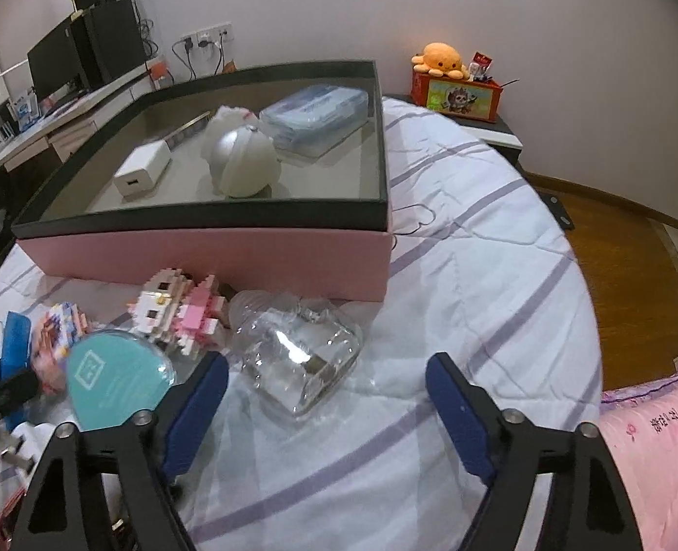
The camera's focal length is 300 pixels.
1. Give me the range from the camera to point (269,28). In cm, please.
approx. 88.6 cm
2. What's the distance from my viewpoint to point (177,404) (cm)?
approx. 7.5 cm
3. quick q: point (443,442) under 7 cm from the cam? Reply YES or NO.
NO
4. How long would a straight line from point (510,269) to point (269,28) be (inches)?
approx. 50.7 in
